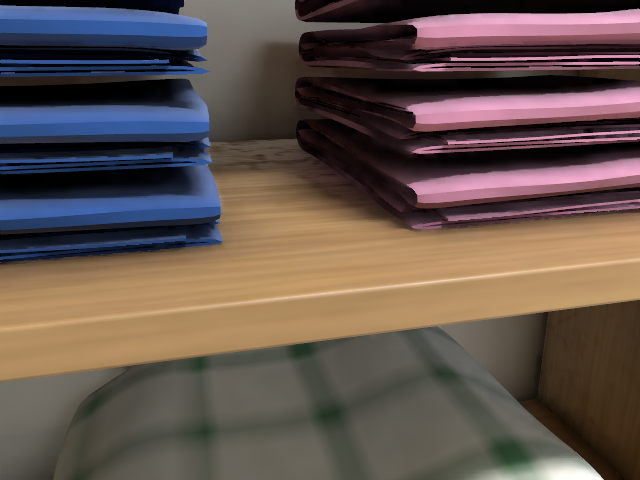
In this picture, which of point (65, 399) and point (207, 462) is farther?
point (65, 399)

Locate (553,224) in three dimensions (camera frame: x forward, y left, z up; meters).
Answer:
(0.278, -0.117, 0.008)

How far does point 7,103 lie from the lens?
36.0 centimetres

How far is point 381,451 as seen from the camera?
402 mm

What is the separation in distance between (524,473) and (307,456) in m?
0.150

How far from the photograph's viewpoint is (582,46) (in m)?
0.279

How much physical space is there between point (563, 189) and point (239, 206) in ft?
0.566

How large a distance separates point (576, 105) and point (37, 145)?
24.4cm

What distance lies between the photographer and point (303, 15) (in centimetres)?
48.5

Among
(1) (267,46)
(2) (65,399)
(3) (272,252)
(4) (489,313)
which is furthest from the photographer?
(2) (65,399)

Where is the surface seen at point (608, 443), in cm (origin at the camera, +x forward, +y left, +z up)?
(65.7, -34.2, -24.1)

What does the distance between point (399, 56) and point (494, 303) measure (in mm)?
126

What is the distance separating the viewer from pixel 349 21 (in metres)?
0.470

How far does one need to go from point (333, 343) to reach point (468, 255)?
329mm

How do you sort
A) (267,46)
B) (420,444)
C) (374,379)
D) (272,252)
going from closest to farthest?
1. (272,252)
2. (420,444)
3. (374,379)
4. (267,46)

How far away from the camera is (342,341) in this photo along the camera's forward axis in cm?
54.4

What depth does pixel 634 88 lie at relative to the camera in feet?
0.919

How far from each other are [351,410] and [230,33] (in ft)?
1.245

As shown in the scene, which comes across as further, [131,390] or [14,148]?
[131,390]

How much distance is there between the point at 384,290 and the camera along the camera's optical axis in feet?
0.671

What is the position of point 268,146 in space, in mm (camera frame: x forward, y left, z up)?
(539, 50, 91)

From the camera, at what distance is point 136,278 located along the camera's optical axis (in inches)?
8.38

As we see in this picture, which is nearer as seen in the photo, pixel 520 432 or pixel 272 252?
pixel 272 252
